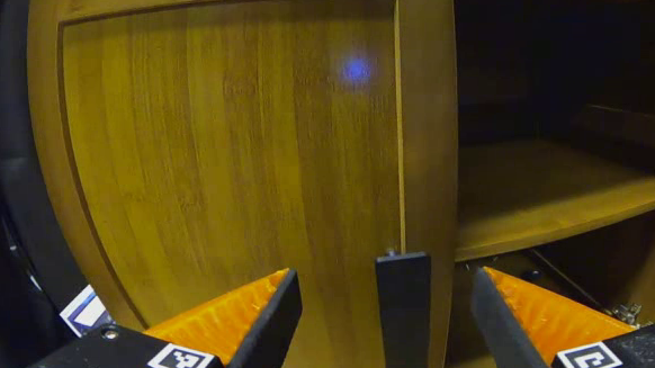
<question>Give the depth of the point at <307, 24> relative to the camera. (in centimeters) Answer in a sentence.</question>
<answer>The distance between the lens and the point at <307, 24> is 17.0 cm.</answer>
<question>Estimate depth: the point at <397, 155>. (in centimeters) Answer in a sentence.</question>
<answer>The depth of the point at <397, 155> is 20.3 cm.</answer>
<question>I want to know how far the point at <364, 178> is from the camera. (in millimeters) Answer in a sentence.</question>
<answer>The point at <364, 178> appears at a camera distance of 207 mm.</answer>
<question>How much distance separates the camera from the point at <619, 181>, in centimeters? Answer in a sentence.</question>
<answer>The camera is separated from the point at <619, 181> by 27.1 cm.</answer>
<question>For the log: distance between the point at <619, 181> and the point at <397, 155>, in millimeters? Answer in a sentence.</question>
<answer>The point at <619, 181> and the point at <397, 155> sit about 253 mm from each other.</answer>
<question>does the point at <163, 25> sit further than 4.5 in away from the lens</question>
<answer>Yep.</answer>
